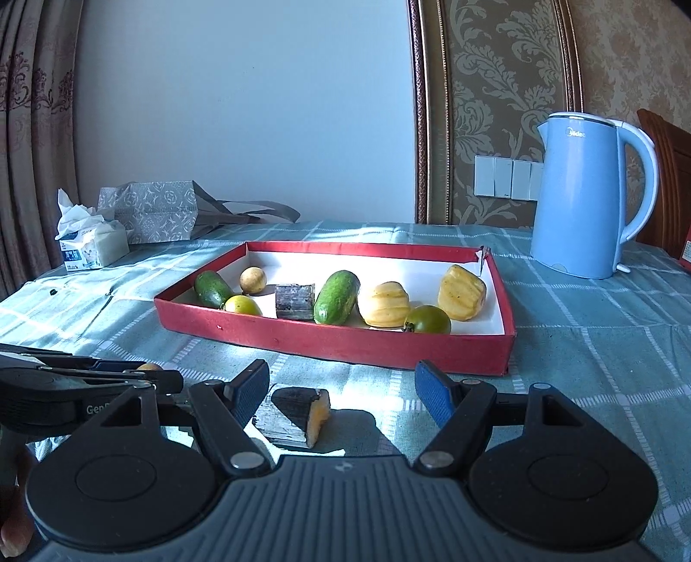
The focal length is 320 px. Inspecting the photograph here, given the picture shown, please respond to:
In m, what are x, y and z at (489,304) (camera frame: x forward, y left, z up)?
(0.283, -0.139, -0.016)

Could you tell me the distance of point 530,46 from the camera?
1.572 feet

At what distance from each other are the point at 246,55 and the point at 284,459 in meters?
0.920

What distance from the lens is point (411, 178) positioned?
0.685 m

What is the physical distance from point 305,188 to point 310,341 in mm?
606

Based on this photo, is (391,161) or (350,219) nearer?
(391,161)

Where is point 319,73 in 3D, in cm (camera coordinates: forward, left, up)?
(65.0, 5.4, 51.1)

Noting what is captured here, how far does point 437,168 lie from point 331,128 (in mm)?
264

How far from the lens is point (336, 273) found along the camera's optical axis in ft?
0.997

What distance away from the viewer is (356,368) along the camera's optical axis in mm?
231

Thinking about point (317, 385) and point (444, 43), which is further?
point (444, 43)

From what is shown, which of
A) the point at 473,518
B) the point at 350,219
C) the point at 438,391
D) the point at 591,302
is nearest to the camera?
the point at 473,518

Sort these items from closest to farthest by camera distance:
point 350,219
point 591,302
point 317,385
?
point 317,385, point 591,302, point 350,219

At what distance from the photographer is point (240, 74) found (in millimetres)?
692

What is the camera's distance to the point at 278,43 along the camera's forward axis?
0.638m

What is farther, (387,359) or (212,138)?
(212,138)

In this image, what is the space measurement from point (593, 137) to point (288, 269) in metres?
0.454

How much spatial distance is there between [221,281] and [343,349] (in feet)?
0.511

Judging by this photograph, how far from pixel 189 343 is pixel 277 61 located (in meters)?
0.735

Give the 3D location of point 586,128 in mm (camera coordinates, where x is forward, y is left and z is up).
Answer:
(301, -327, 213)

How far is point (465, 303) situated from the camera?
0.874 ft

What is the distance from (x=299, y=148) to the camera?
733 millimetres

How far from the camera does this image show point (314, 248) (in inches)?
16.20
